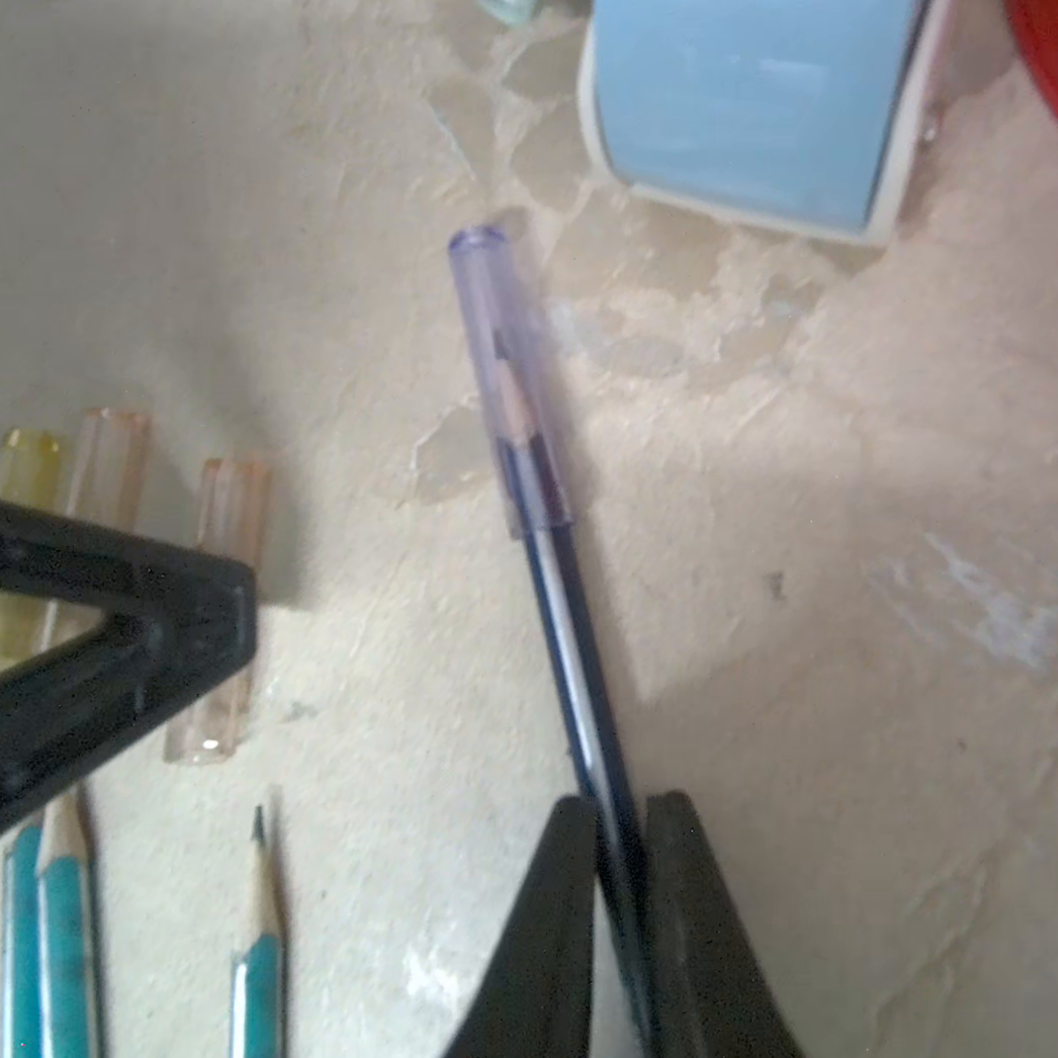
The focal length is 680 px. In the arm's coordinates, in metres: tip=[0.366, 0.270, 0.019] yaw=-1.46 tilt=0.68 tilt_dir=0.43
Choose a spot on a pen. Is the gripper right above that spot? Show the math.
Pen: pixel (503, 334)
Going straight down, the gripper lands at: (631, 842)
Offset right in the image ≈ -0.023 m
Offset up in the image ≈ 0.073 m
Image right, in the arm's axes = (cos(yaw), sin(yaw)) = (cos(-1.46), sin(-1.46)) = (0.111, -0.994)
Image up, in the arm's axes = (-sin(yaw), cos(yaw)) = (0.994, 0.111)
Move = offset right × image right + offset up × image up = -0.023 × (0.111, -0.994) + 0.073 × (0.994, 0.111) = (0.070, 0.031) m
Target = tip + move = (0.366, 0.270) + (0.070, 0.031) = (0.436, 0.301) m
Distance to move = √(0.070² + 0.031²) = 0.077 m
Lined up (within 0.02 m)? 0.077 ≥ 0.02, so no
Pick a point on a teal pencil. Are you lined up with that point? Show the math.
Teal pencil: pixel (260, 966)
Going straight down, the gripper lands at: (631, 842)
Offset right in the image ≈ -0.062 m
Offset up in the image ≈ -0.023 m
Image right, in the arm's axes = (cos(yaw), sin(yaw)) = (cos(-1.46), sin(-1.46)) = (0.111, -0.994)
Image up, in the arm's axes = (-sin(yaw), cos(yaw)) = (0.994, 0.111)
Move = offset right × image right + offset up × image up = -0.062 × (0.111, -0.994) + (-0.023) × (0.994, 0.111) = (-0.030, 0.059) m
Target = tip + move = (0.366, 0.270) + (-0.030, 0.059) = (0.336, 0.329) m
Distance to move = √((-0.030)² + 0.059²) = 0.066 m
Lined up (within 0.02 m)? 0.066 ≥ 0.02, so no
